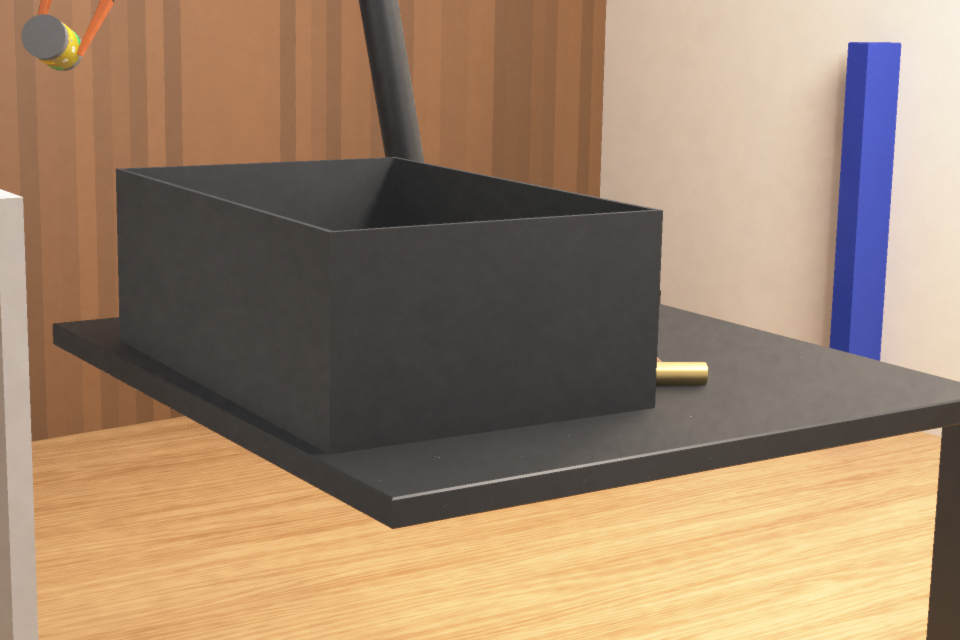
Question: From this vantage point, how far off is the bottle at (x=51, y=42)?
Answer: 2.11 metres

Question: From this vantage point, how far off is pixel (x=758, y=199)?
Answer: 5.11 metres

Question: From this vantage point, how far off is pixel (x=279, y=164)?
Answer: 2.21 metres

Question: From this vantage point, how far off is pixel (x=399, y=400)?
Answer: 1.67 metres

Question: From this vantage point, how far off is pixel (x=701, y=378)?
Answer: 1.94 metres

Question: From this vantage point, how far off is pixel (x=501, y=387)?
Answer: 1.73 metres

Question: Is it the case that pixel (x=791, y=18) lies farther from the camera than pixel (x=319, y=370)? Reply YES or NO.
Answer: YES

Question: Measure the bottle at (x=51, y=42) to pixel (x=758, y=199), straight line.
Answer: 3.31 metres

